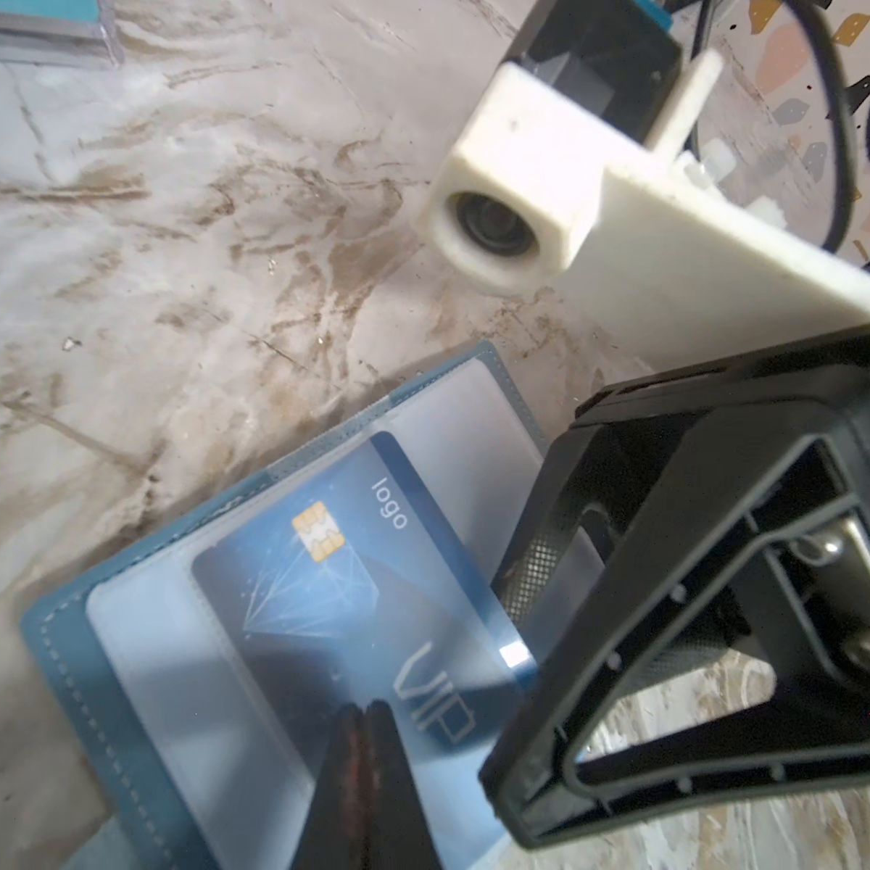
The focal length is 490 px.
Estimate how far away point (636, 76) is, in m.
0.089
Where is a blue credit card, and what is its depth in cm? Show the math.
Location: (345, 587)
Edge pixels: (287, 736), (497, 601)
Apparent size = sqrt((497 - 287)^2 + (736 - 601)^2) = 250 px
Real size: about 5.3 cm
Distance from the camera = focal length * real size / apparent size = 490 * 5.3 / 250 = 10.4 cm
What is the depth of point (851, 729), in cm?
8.3
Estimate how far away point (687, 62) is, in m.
0.091
